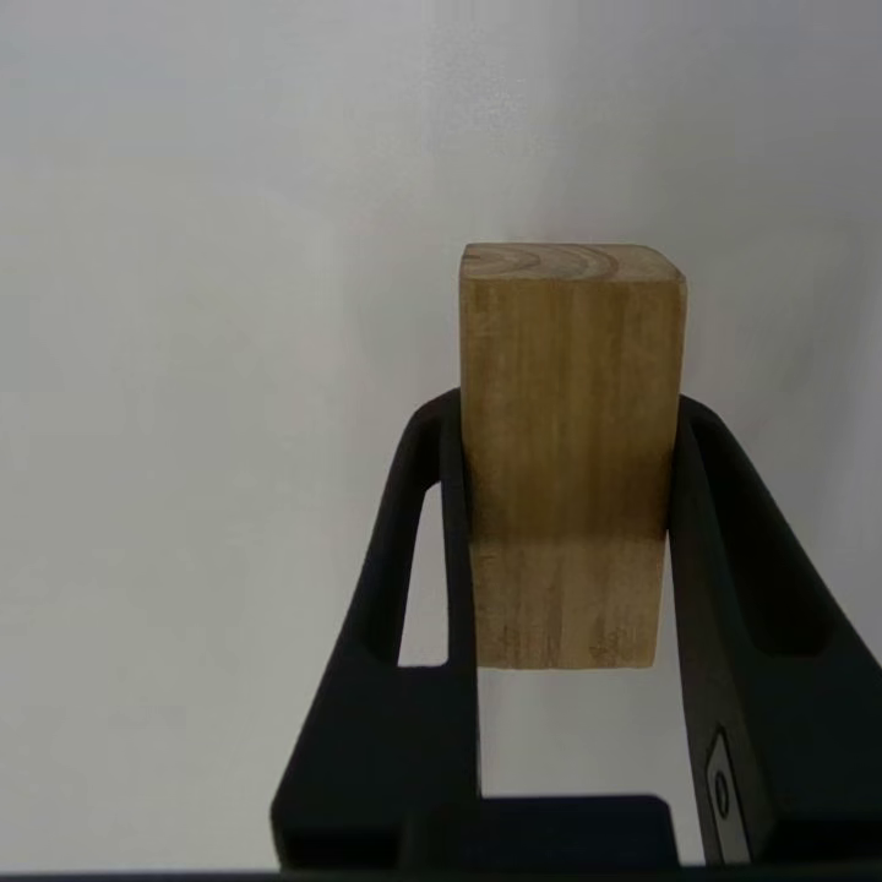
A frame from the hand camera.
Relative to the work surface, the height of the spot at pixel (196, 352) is 0 cm.
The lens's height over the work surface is 15 cm.
